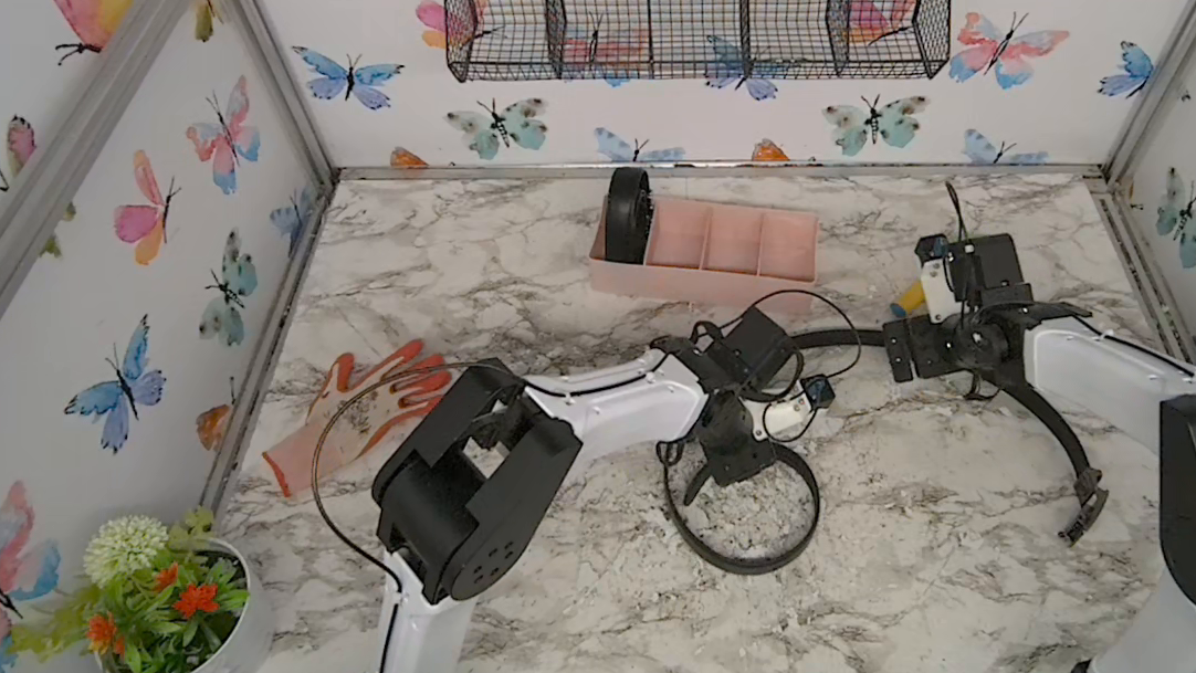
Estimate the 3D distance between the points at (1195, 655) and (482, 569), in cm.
46.8
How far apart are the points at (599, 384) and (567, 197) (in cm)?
65.7
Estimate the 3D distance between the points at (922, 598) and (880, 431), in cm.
18.9
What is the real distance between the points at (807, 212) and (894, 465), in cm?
38.9
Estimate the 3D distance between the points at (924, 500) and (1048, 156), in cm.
61.5
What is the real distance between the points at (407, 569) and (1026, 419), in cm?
73.0
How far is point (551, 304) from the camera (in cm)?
108.9
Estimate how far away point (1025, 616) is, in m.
0.842
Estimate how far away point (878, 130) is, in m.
1.243
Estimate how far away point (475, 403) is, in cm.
53.5
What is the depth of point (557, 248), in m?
1.144
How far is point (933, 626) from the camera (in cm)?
83.5
